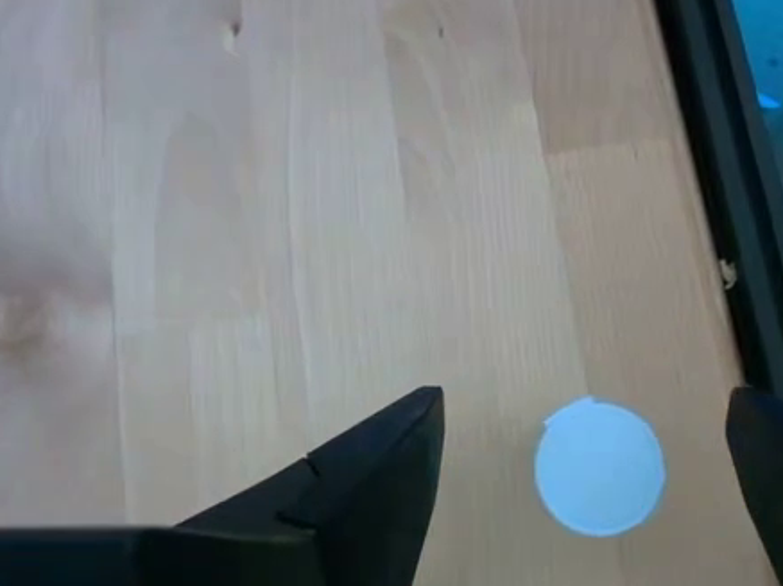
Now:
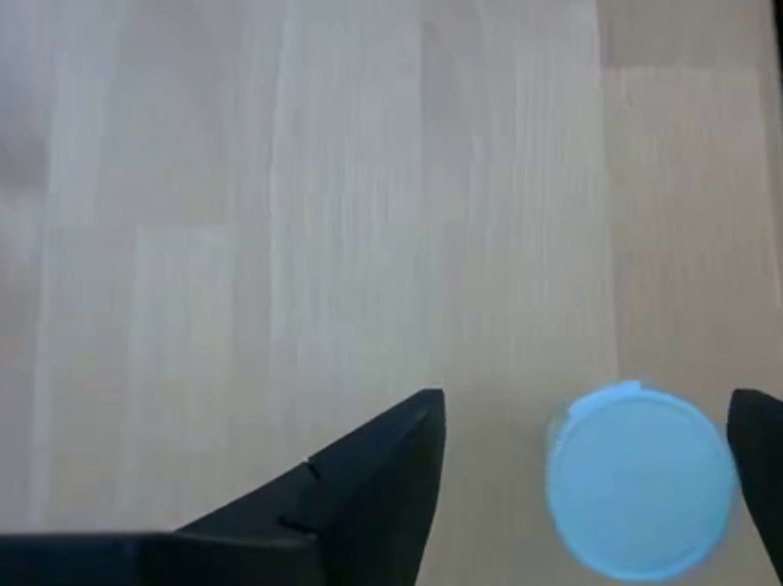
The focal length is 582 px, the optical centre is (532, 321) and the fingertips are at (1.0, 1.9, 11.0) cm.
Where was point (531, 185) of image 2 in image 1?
[498, 252]
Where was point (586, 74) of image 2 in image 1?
[533, 160]
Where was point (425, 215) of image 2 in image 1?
[417, 287]
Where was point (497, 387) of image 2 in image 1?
[490, 413]
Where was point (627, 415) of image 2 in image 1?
[585, 423]
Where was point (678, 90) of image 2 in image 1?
[606, 164]
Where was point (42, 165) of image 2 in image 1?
[108, 283]
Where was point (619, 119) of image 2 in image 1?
[562, 192]
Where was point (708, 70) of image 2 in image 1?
[628, 145]
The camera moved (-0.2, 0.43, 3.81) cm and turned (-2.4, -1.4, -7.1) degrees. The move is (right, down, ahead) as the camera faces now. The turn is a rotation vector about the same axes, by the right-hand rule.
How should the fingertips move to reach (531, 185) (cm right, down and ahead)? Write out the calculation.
Same point in image 1: (498, 252)
Lens distortion: small
Corrected for the turn = (498, 252) rotated by (2.4, 1.4, 7.1) degrees = (522, 224)
Disparity in y = 224 - 185 = 39 px
Pixels from centre = 224 - 321 = -97 px
Depth = (focal length * move down - pixels from centre * move ahead) / disparity = (582 * 0.43 - (-97) * 3.81) / 39 = (250.26 - (-369.57)) / 39 = 619.83 / 39 = 15.9 cm
Right of the camera = (x - centre x) * depth / focal length = (531 - 532) * 15.9 / 582 = 0.0 cm
Down from the camera = (y - centre y) * depth / focal length = (185 - 321) * 15.9 / 582 = -3.7 cm
Offset = (right, down, depth) - fingertips = (0.0, -3.7, 15.9) - (1.0, 1.9, 11.0) = (-1.0, -5.6, 4.9) cm
Between the fingers? no
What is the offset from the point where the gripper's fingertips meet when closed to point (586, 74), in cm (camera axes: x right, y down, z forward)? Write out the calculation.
Same point in image 1: (533, 160)
Lens distortion: small
Corrected for the turn = (533, 160) rotated by (2.4, 1.4, 7.1) degrees = (569, 136)
Disparity in y = 136 - 74 = 62 px
Pixels from centre = 136 - 321 = -185 px
Depth = (focal length * move down - pixels from centre * move ahead) / disparity = (582 * 0.43 - (-185) * 3.81) / 62 = (250.26 - (-704.85)) / 62 = 955.11 / 62 = 15.4 cm
Right of the camera = (x - centre x) * depth / focal length = (586 - 532) * 15.4 / 582 = 1.4 cm
Down from the camera = (y - centre y) * depth / focal length = (74 - 321) * 15.4 / 582 = -6.5 cm
Offset = (right, down, depth) - fingertips = (1.4, -6.5, 15.4) - (1.0, 1.9, 11.0) = (0.4, -8.4, 4.4) cm
Between the fingers? no
